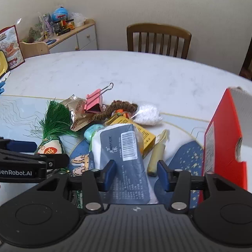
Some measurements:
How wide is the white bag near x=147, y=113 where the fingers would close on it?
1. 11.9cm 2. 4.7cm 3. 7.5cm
2

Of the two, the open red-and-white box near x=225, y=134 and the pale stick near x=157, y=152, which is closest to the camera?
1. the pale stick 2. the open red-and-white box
2

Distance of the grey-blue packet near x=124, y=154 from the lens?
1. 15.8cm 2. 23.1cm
1

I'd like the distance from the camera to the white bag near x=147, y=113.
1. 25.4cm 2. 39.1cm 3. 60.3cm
1

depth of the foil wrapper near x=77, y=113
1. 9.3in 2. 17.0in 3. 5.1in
1

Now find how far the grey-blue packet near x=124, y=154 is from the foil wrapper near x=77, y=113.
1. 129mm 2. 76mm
1

